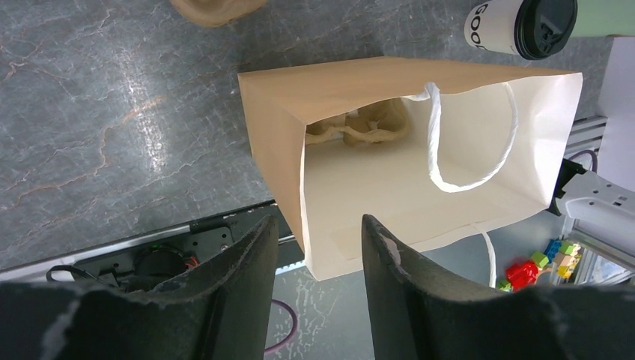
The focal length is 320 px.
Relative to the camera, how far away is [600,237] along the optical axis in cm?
75.5

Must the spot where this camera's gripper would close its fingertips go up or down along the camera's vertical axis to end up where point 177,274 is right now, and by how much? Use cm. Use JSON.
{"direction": "down", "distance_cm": 9.7}

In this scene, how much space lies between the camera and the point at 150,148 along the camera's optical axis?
394 mm

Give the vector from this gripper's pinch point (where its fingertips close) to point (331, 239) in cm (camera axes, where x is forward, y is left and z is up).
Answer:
(10.1, -0.9, -2.6)

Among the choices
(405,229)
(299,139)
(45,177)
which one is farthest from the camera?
(45,177)

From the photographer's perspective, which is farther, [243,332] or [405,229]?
[405,229]

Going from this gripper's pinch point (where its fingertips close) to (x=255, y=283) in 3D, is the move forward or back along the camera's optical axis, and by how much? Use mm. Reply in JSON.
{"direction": "back", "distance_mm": 51}

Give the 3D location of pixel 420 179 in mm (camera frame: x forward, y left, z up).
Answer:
(330, -100, 1)

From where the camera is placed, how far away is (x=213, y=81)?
39.2cm

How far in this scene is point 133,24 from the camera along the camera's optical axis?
0.343 meters

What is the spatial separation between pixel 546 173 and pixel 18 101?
513 millimetres

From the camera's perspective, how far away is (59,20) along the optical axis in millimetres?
321

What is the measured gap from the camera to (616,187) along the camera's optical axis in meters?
0.451

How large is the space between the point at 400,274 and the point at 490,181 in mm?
273

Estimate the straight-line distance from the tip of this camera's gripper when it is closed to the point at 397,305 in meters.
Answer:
0.075

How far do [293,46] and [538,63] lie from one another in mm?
453

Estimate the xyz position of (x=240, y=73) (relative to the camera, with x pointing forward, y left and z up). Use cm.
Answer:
(39.4, 10.0, 13.1)

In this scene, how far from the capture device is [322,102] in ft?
0.648

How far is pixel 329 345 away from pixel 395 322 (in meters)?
0.631

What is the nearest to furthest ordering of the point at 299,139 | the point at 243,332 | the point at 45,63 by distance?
the point at 243,332 < the point at 299,139 < the point at 45,63

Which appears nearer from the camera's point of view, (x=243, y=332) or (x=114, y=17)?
(x=243, y=332)

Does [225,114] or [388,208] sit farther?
[225,114]

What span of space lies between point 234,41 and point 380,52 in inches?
7.96

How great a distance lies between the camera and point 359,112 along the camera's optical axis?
0.444 meters

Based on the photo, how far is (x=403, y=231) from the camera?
254mm

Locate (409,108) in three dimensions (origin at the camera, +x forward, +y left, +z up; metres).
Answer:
(0.431, -0.116, 0.097)

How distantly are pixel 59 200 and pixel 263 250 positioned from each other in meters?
0.395
